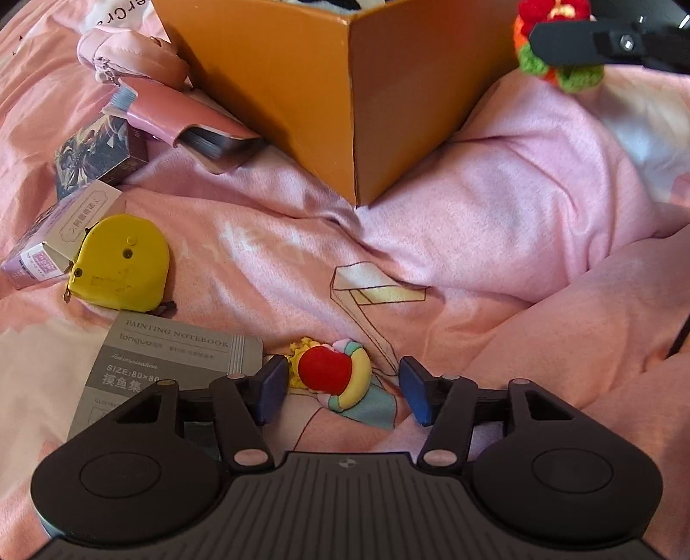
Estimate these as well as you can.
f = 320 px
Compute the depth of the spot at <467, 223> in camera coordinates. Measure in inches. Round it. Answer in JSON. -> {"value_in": 7}
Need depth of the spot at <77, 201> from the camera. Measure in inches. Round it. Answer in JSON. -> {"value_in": 6}
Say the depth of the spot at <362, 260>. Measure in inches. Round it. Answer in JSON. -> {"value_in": 7}
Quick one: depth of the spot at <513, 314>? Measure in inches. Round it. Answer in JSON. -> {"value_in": 7}
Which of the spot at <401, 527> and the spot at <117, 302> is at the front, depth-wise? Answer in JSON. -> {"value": "spot at <401, 527>"}
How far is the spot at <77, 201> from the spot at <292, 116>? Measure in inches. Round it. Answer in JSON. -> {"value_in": 6}
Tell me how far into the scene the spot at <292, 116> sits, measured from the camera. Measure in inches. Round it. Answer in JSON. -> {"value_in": 6}
